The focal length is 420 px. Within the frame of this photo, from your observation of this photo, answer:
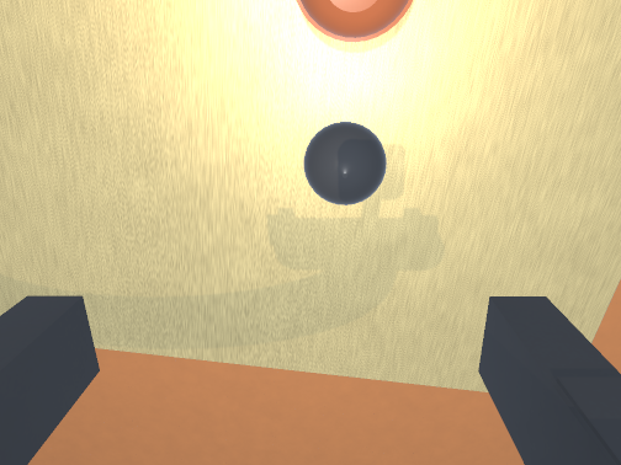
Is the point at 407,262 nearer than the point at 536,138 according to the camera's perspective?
No

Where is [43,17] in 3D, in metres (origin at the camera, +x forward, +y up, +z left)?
(0.360, 0.183, 0.226)

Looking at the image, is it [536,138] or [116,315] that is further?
[116,315]

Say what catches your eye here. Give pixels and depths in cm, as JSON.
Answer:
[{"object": "ball", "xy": [345, 162], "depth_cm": 32.1}]

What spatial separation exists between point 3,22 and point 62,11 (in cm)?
5.5

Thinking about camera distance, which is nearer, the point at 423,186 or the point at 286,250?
the point at 423,186

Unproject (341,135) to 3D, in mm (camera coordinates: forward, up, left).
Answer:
(326, 76, -25)

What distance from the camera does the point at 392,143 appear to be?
1.249 ft

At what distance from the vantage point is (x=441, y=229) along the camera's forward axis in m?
0.412

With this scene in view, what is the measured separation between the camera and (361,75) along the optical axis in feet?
1.176

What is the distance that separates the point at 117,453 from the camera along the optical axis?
68.98 inches

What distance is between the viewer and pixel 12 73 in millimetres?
382

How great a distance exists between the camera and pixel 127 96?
0.382 meters

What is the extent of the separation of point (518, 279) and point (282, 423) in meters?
1.408

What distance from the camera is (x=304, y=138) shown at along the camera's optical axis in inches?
15.16

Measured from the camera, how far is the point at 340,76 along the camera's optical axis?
36.0 centimetres

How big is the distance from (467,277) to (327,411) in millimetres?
1306

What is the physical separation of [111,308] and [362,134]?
0.348 metres
